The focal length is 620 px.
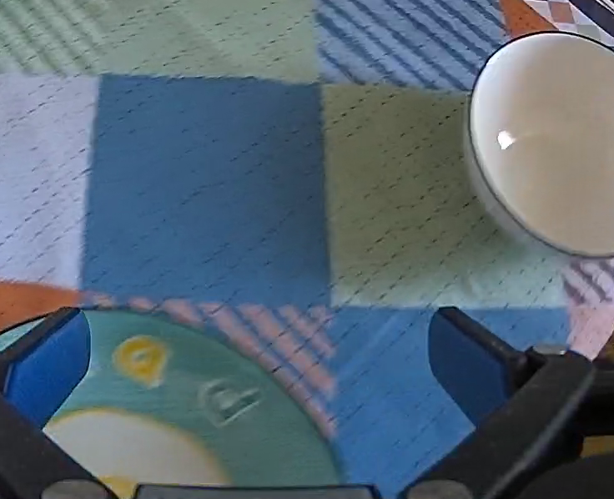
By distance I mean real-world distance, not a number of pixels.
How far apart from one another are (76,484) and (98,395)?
0.214 meters

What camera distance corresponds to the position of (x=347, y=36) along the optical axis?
350mm

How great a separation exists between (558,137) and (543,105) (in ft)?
0.066

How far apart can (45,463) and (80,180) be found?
27.1 centimetres

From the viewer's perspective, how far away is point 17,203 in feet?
1.013

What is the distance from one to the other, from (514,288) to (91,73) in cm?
26.3

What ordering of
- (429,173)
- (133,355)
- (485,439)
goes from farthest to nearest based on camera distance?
(429,173) > (133,355) > (485,439)

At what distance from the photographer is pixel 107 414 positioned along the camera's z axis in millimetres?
264

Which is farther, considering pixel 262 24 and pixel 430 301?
pixel 262 24

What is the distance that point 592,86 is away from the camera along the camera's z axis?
11.75 inches

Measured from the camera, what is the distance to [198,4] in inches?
13.79

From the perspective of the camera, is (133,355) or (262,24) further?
(262,24)

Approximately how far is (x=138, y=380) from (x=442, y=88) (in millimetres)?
228

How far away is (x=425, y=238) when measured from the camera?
31.9cm

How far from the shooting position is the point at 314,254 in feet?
1.025

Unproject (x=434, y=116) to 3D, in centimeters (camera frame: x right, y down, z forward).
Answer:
(7.2, -7.3, 33.9)

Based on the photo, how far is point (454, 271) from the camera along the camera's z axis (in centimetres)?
31.5

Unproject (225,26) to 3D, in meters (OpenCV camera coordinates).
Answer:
(-0.047, -0.131, 0.347)

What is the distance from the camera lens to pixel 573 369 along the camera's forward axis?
3.69 inches

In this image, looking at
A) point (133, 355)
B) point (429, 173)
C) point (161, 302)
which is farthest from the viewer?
point (429, 173)

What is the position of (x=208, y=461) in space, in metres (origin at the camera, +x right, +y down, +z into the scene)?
(-0.042, 0.095, 0.263)

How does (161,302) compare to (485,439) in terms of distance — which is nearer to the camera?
(485,439)

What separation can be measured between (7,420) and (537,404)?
2.82 inches
